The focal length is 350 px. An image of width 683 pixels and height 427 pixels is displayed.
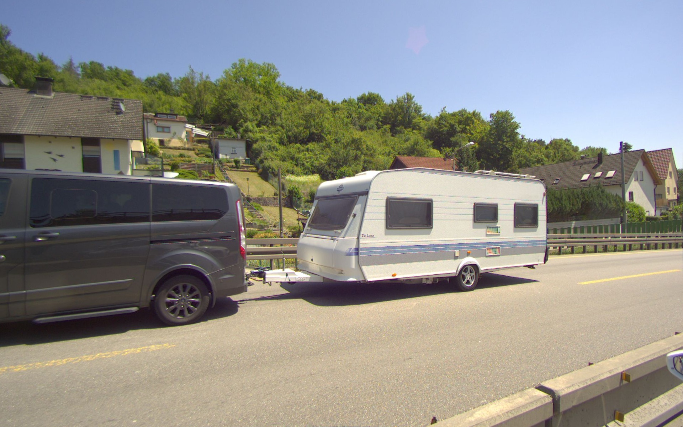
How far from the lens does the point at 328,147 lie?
2386 inches

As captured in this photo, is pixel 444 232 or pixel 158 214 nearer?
pixel 158 214

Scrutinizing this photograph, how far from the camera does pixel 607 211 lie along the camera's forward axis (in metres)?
37.2

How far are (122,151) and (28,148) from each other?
5.97m

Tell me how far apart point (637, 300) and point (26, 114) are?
37694 millimetres

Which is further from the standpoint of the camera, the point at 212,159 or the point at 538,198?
the point at 212,159

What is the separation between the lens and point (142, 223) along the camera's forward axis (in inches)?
178

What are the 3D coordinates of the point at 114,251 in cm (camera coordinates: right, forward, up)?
(-287, 437, -42)

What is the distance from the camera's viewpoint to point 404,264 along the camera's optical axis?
21.6 ft

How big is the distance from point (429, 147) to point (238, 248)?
247ft

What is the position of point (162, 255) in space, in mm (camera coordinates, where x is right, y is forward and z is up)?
(-2389, 4612, -501)

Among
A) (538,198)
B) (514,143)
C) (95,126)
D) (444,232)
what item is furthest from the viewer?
(514,143)

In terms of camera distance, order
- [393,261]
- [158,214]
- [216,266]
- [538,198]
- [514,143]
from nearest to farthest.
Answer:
[158,214], [216,266], [393,261], [538,198], [514,143]

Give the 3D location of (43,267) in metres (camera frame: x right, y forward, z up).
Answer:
(-3.43, 4.00, -0.56)

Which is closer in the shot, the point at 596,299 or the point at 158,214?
the point at 158,214

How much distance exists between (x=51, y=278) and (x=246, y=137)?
55997mm

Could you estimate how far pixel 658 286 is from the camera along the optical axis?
7.83 m

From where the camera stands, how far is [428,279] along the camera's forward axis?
7806 millimetres

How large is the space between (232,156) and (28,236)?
55031 mm

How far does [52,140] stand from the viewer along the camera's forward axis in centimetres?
2697

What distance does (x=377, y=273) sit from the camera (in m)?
6.57

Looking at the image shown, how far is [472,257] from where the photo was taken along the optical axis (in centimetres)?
752

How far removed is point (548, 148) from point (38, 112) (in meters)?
82.6
